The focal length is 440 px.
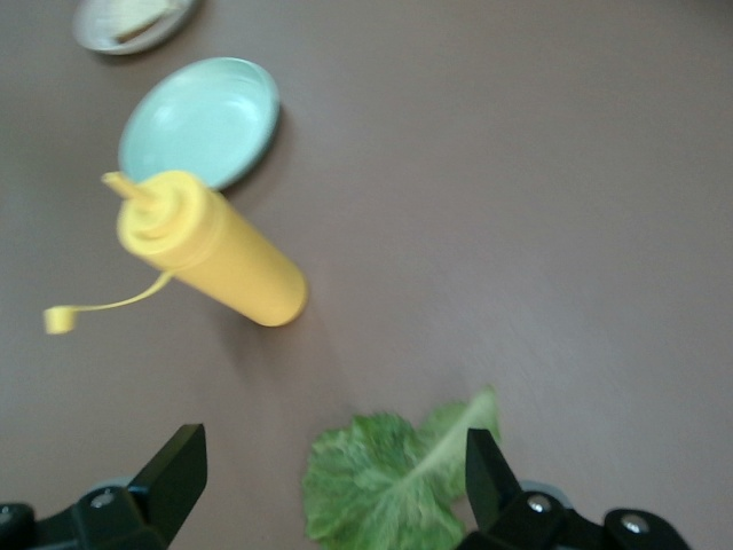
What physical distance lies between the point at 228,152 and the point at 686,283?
45.7 centimetres

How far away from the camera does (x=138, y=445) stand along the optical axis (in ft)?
1.325

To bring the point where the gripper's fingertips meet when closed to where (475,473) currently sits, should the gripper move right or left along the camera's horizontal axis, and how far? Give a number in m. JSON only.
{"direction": "right", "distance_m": 0.043}

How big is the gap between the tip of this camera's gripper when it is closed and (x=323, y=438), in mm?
198

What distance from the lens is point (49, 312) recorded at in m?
0.496

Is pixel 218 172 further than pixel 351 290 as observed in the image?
Yes

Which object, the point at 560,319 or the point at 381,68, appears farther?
the point at 381,68

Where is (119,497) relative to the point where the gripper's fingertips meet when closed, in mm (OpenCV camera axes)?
(-51, -5, -56)

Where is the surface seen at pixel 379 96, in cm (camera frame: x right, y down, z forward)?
(1.1, -19.5, 47.9)

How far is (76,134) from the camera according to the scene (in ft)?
1.988

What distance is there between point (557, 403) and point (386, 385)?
130mm

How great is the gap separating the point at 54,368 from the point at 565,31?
0.634 m

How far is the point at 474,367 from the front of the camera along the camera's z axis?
34.9cm

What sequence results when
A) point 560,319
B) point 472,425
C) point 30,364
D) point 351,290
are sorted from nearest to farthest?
point 472,425 → point 560,319 → point 351,290 → point 30,364

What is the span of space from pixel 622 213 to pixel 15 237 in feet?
2.257

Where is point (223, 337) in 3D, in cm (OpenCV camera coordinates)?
(-13.8, 5.8, 42.1)

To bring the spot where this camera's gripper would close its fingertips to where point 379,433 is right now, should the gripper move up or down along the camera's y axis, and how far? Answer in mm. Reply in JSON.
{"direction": "down", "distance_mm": 62}

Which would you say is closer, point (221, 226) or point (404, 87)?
point (221, 226)

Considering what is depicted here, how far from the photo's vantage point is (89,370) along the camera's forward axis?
0.450 m

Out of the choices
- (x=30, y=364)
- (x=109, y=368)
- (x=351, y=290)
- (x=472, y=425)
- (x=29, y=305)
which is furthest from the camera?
(x=29, y=305)

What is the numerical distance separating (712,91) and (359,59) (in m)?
0.346

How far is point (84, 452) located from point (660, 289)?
52.2 centimetres

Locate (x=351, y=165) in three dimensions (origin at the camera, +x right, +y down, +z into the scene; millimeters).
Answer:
(-19, -114, 455)

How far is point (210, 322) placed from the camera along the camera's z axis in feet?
1.416

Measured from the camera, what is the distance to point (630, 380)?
315mm

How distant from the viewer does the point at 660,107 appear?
38.6cm

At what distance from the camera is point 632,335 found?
0.326m
